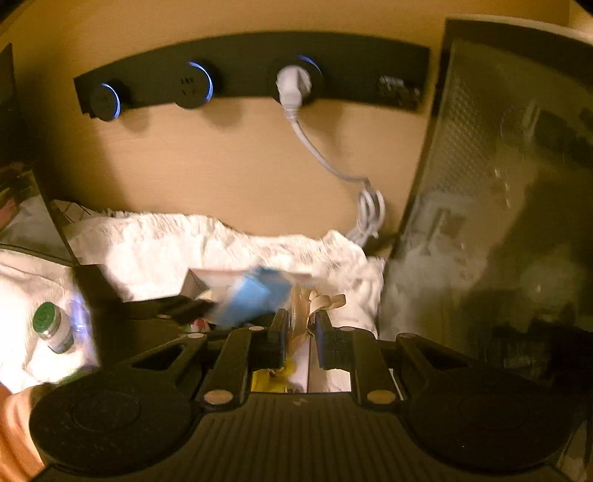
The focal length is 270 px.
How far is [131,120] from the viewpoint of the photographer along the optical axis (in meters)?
0.32

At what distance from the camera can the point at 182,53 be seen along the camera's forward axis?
0.786 ft

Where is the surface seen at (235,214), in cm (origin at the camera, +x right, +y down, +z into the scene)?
(-10.0, -6.6, 43.9)

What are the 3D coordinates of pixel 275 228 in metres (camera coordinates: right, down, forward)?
(-0.034, -0.042, 0.447)

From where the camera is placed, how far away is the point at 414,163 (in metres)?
0.32

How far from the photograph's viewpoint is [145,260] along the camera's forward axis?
0.44 m

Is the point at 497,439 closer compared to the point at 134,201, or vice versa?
the point at 497,439

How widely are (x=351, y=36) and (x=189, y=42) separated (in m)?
0.18

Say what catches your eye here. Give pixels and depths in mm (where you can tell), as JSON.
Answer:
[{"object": "dark glass case", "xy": [500, 185]}, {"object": "black socket strip", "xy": [240, 70], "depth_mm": 258}, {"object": "blue pack", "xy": [251, 296]}, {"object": "white fluffy cloth", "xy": [167, 241], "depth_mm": 438}, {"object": "green-capped bottle", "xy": [52, 326]}]

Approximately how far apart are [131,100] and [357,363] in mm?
408

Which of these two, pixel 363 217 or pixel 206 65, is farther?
pixel 363 217

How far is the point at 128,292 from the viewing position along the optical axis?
43.3 centimetres

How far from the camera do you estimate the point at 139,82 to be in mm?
264

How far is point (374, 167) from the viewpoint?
0.34 m

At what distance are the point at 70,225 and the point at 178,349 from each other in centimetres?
55.7

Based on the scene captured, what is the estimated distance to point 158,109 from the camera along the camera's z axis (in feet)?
1.01

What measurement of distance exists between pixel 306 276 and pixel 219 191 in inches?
7.46

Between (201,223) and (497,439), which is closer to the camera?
(497,439)
